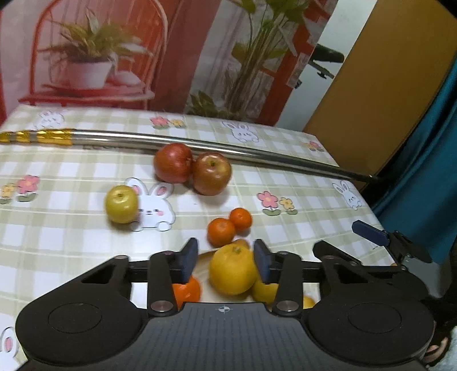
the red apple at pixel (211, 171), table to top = 5.5 cm
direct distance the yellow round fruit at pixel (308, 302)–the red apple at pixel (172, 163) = 24.4 cm
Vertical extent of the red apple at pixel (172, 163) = 5.6 cm
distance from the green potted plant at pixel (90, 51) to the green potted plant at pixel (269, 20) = 53.1 cm
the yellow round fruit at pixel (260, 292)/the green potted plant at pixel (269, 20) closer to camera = the yellow round fruit
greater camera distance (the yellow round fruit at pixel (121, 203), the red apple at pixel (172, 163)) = the red apple
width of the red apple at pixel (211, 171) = 5.5 cm
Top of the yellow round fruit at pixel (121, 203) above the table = 4.1 cm
